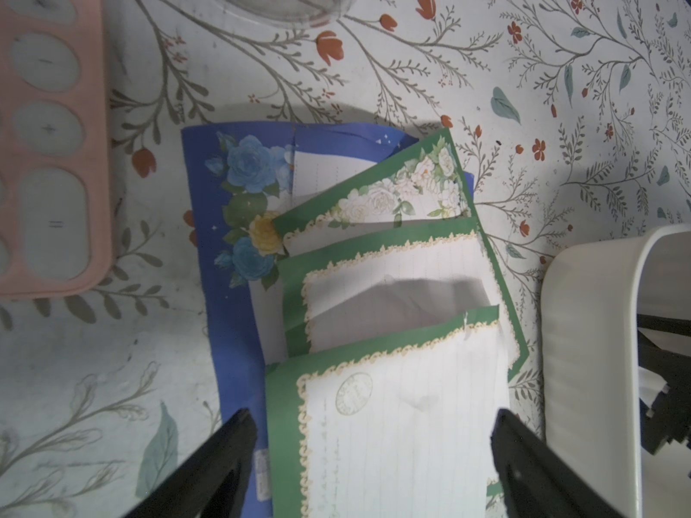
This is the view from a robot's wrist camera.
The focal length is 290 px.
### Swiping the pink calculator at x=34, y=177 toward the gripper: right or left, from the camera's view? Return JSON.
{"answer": "right"}

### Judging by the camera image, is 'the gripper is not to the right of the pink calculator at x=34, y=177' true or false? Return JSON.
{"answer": "false"}

